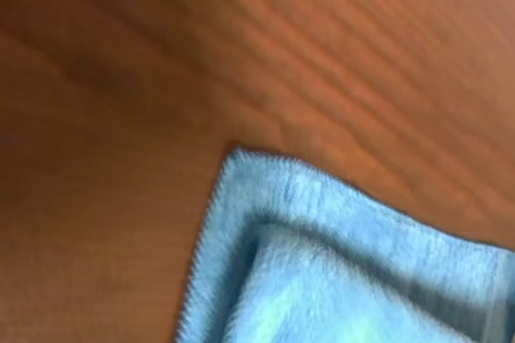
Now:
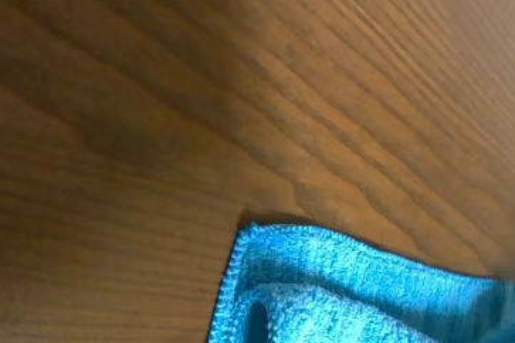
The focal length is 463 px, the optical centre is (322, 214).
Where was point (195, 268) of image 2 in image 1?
[184, 202]
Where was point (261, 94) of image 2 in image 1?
[241, 31]
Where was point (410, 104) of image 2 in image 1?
[396, 44]
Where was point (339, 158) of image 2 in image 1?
[324, 97]
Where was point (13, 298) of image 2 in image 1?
[9, 225]
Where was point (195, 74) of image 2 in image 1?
[172, 10]
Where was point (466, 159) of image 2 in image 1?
[457, 102]
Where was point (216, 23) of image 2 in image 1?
out of view
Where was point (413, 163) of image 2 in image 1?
[402, 105]
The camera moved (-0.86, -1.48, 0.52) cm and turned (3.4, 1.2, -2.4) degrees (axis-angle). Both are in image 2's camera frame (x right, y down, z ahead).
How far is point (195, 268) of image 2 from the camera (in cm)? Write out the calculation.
Match in image 1: (184, 202)
Lens distortion: small
Corrected for the turn = (184, 202) rotated by (-3.4, -1.2, 2.4) degrees = (173, 223)
Parallax in y = 223 − 268 = -45 px
Pixels from centre = 223 − 214 = 9 px
Depth = (focal length × move down − pixels from centre × move ahead) ÷ parallax = (463 × (-1.48) − 9 × 0.52) ÷ (-45) = (-685.24 − 4.68) ÷ (-45) = -689.92 ÷ (-45) = 15.3 cm
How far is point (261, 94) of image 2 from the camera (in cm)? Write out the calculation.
Match in image 1: (241, 31)
Lens distortion: small
Corrected for the turn = (241, 31) rotated by (-3.4, -1.2, 2.4) degrees = (240, 58)
Parallax in y = 58 − 94 = -36 px
Pixels from centre = 58 − 214 = -156 px
Depth = (focal length × move down − pixels from centre × move ahead) ÷ parallax = (463 × (-1.48) − (-156) × 0.52) ÷ (-36) = (-685.24 − (-81.12)) ÷ (-36) = -604.12 ÷ (-36) = 16.8 cm
